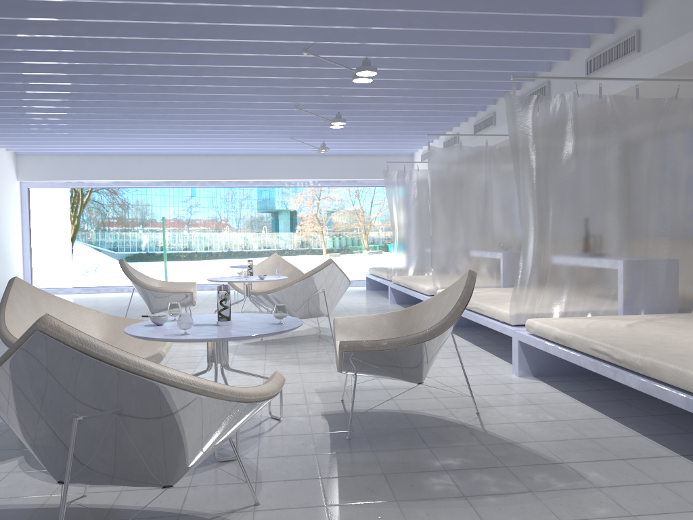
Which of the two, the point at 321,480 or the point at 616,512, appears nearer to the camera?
the point at 616,512

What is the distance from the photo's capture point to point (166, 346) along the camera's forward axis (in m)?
3.29

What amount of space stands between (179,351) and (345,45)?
9.59 ft

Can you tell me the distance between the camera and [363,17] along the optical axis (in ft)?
14.2

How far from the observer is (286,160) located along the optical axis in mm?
10923

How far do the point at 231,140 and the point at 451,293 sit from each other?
6.94 m

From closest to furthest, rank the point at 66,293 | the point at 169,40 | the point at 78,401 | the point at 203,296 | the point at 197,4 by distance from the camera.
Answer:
the point at 78,401, the point at 197,4, the point at 169,40, the point at 203,296, the point at 66,293

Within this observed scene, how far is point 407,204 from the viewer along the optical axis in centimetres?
838

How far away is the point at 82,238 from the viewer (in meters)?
12.2

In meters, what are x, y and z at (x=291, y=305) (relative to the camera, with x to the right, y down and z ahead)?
(-0.48, 0.40, 5.27)

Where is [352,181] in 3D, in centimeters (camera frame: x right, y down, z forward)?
(12, -146, 1122)

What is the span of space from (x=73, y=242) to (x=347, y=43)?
945 centimetres

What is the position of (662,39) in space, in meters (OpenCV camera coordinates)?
(2.11, -1.47, 4.01)

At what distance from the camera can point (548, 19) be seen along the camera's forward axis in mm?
4506

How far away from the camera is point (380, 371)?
2822 millimetres

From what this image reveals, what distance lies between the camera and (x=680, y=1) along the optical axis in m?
3.83

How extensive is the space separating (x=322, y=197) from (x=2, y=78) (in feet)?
25.0

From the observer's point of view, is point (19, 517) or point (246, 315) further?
point (246, 315)

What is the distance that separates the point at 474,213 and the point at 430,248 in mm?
2262

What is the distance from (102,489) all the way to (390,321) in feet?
5.81

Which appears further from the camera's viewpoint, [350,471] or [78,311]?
[78,311]

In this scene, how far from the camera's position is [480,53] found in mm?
5170

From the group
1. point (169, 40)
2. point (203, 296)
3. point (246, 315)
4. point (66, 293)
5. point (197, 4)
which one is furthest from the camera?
point (66, 293)
